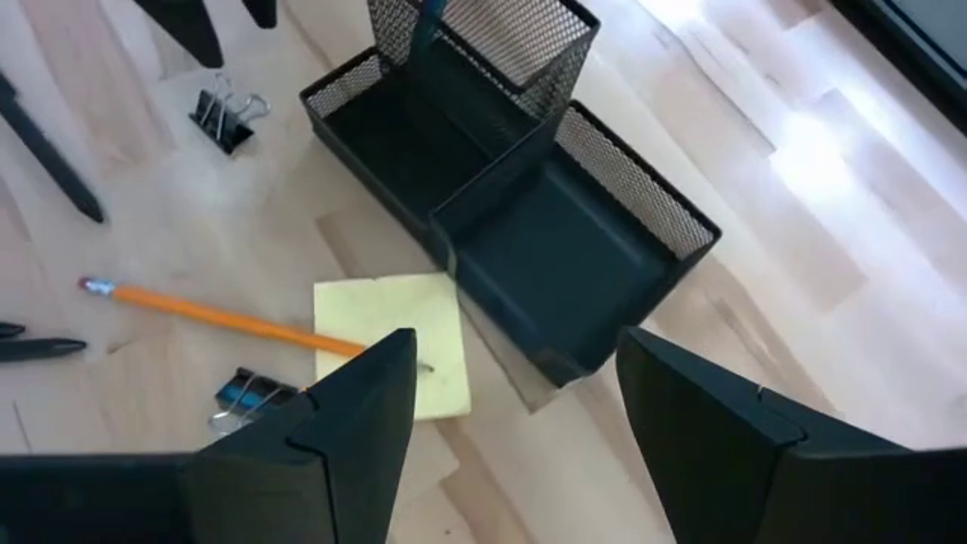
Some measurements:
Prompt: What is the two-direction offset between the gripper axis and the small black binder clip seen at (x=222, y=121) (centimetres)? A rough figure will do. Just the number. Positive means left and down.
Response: [16, -4]

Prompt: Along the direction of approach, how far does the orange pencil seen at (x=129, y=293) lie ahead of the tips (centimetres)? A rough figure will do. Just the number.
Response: 13

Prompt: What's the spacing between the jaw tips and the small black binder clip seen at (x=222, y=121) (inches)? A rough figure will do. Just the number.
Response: 10

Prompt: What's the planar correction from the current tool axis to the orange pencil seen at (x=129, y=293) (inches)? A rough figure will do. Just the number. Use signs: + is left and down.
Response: [8, 2]

